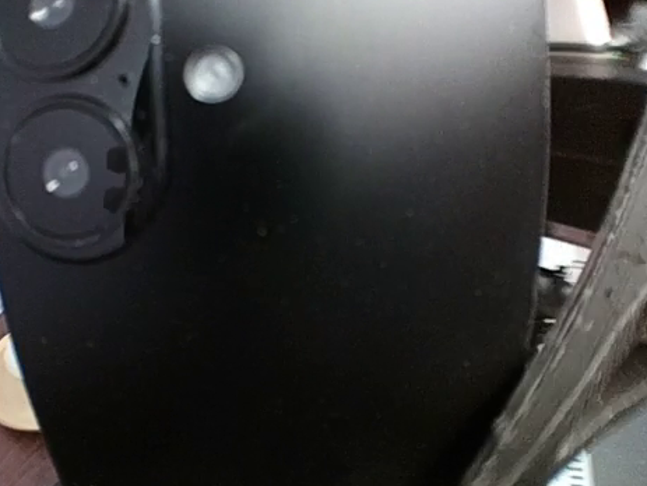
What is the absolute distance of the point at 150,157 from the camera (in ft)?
0.147

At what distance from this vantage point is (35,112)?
0.042 m

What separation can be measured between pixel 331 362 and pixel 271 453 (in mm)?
15

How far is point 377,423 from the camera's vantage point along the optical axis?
0.190 feet

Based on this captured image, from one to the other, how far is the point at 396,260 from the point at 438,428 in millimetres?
26

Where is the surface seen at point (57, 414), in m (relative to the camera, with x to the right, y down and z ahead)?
(-0.034, 0.023, 0.052)

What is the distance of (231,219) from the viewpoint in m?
0.047

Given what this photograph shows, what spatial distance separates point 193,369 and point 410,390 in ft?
0.088

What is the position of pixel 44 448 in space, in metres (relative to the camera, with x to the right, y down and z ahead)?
(-0.312, 0.238, 0.434)

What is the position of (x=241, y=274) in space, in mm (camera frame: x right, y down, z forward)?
(-9, 3, 49)

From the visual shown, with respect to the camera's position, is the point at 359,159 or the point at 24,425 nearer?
the point at 359,159

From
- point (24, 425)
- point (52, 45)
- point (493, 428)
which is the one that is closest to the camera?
point (52, 45)

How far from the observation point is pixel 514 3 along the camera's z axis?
46mm

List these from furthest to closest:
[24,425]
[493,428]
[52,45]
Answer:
[24,425]
[493,428]
[52,45]

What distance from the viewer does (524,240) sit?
5.3cm

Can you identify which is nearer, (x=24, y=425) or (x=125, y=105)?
(x=125, y=105)

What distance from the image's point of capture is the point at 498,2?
0.046m

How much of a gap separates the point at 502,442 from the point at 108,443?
0.054 m

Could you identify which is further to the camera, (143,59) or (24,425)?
(24,425)

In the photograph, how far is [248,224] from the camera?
4.7 centimetres

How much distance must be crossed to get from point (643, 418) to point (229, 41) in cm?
64.6

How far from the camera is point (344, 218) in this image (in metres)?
0.049
